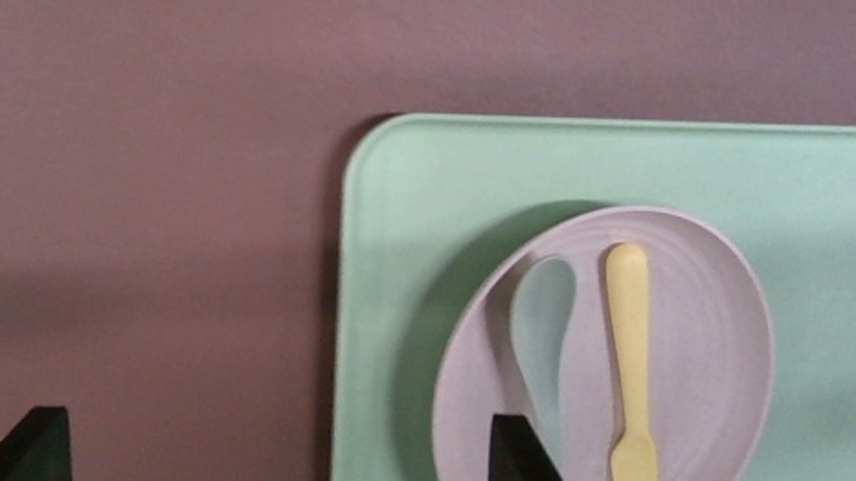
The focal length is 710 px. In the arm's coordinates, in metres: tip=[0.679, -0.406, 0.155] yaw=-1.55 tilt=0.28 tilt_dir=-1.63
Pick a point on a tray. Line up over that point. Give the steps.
Tray: at (449, 193)
Going straight down, the gripper lands at: (205, 289)
Gap right in the picture ≈ 0.115 m
Gap up in the picture ≈ 0.037 m
Picture right, in the arm's axes = (cos(yaw), sin(yaw)) = (cos(-1.55), sin(-1.55)) = (0.021, -1.000)
Picture up, in the arm's axes = (-sin(yaw), cos(yaw)) = (1.000, 0.021)
Move = gap right × picture right + gap up × picture up = 0.115 × (0.021, -1.000) + 0.037 × (1.000, 0.021) = (0.039, -0.114) m
New position = tip + move = (0.679, -0.406) + (0.039, -0.114) = (0.718, -0.520) m
Length of the move = √(0.039² + (-0.114)²) = 0.120 m
Lined up to begin with (within 0.02 m)? 0.120 ≥ 0.02, so no
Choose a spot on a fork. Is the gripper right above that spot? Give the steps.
Fork: at (627, 276)
Going straight down, the gripper lands at: (205, 289)
Gap right in the picture ≈ 0.206 m
Gap up in the picture ≈ -0.008 m
Picture right, in the arm's axes = (cos(yaw), sin(yaw)) = (cos(-1.55), sin(-1.55)) = (0.021, -1.000)
Picture up, in the arm's axes = (-sin(yaw), cos(yaw)) = (1.000, 0.021)
Move = gap right × picture right + gap up × picture up = 0.206 × (0.021, -1.000) + (-0.008) × (1.000, 0.021) = (-0.004, -0.206) m
New position = tip + move = (0.679, -0.406) + (-0.004, -0.206) = (0.675, -0.612) m
Length of the move = √((-0.004)² + (-0.206)²) = 0.206 m
Lined up (within 0.02 m)? 0.206 ≥ 0.02, so no
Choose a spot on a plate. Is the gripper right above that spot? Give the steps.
Plate: at (709, 313)
Going straight down, the gripper lands at: (205, 289)
Gap right in the picture ≈ 0.265 m
Gap up in the picture ≈ -0.036 m
Picture right, in the arm's axes = (cos(yaw), sin(yaw)) = (cos(-1.55), sin(-1.55)) = (0.021, -1.000)
Picture up, in the arm's axes = (-sin(yaw), cos(yaw)) = (1.000, 0.021)
Move = gap right × picture right + gap up × picture up = 0.265 × (0.021, -1.000) + (-0.036) × (1.000, 0.021) = (-0.030, -0.266) m
New position = tip + move = (0.679, -0.406) + (-0.030, -0.266) = (0.649, -0.672) m
Length of the move = √((-0.030)² + (-0.266)²) = 0.268 m
Lined up (within 0.02 m)? 0.268 ≥ 0.02, so no
